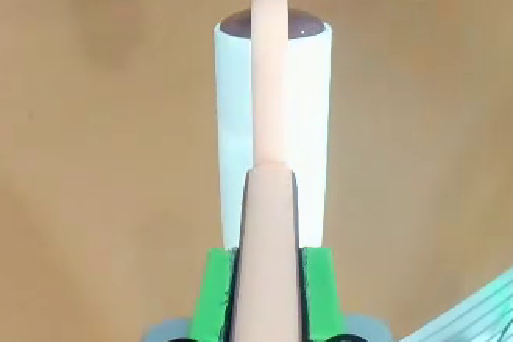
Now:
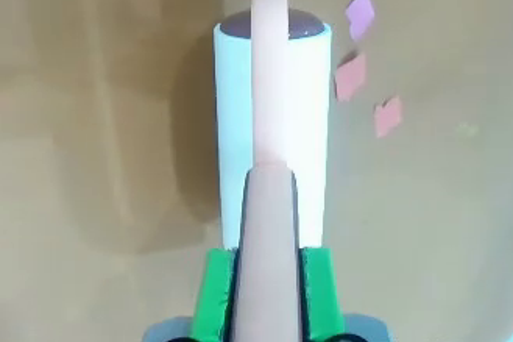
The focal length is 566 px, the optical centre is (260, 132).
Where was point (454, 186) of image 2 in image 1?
[413, 39]
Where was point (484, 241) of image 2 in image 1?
[468, 106]
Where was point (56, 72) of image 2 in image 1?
out of view
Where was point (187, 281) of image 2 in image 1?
[180, 45]
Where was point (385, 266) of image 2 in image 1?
[354, 88]
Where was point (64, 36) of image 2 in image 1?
out of view
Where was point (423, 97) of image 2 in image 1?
out of view
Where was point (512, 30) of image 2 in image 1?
out of view
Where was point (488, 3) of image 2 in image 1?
out of view
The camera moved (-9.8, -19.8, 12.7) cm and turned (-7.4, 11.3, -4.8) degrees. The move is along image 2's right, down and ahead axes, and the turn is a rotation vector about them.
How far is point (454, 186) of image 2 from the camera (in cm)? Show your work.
In image 1: (413, 39)
Lens distortion: too large to triangulate
Estimated depth: about 42.4 cm
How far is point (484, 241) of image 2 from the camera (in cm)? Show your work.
In image 1: (468, 106)
Lens distortion: too large to triangulate
Estimated depth: about 50.4 cm
